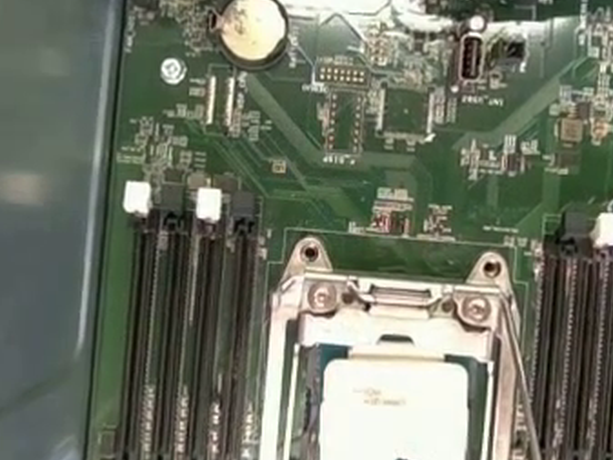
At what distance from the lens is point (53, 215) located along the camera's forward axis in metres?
0.188

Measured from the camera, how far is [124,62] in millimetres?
223

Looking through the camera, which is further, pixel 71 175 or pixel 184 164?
pixel 184 164

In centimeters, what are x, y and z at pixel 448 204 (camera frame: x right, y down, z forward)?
(4.4, -0.8, 22.1)

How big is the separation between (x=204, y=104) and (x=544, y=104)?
0.105m

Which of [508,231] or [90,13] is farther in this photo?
[508,231]

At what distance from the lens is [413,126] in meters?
0.222

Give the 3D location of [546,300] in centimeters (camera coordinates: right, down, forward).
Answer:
(7.3, 2.2, 21.7)

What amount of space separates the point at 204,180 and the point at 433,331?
83 millimetres

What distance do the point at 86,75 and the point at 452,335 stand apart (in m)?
0.130

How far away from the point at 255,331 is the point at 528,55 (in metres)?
0.120

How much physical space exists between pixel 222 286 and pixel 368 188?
0.175 ft

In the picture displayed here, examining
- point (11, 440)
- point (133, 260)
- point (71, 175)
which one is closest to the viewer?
point (11, 440)

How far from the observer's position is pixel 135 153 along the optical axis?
0.223 metres

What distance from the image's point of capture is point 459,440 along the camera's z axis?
213 millimetres

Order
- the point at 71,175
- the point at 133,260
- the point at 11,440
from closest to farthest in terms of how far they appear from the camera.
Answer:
1. the point at 11,440
2. the point at 71,175
3. the point at 133,260

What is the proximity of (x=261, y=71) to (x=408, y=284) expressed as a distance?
0.260ft

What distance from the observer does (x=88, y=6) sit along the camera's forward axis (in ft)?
0.651

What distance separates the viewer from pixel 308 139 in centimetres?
22.2

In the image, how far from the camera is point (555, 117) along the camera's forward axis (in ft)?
0.724

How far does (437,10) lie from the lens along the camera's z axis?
0.725ft

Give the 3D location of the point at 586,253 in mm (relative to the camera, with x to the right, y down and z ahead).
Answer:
(84, 7, 213)
